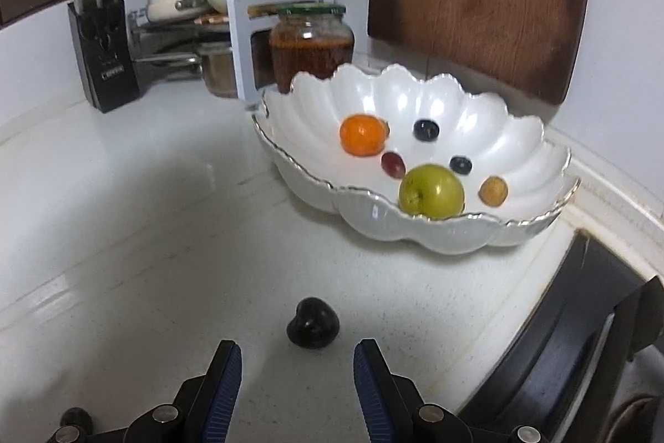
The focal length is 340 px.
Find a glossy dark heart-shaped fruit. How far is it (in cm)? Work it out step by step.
Location: (315, 324)
Edge pixels: (303, 347), (326, 303)
Apparent size = sqrt((326 - 303)**2 + (347 - 303)**2) = 50 px
Actual size ~ 2.7 cm
Distance from the camera = focal length * actual size / apparent size = 340 * 2.7 / 50 = 18.4 cm
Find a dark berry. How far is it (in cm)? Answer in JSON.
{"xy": [426, 131], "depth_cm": 33.5}
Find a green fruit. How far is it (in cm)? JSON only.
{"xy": [432, 191], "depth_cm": 21.9}
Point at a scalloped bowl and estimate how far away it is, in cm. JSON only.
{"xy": [297, 126], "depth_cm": 31.8}
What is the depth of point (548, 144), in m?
0.250
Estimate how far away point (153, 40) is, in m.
0.614
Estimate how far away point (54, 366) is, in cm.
18.2
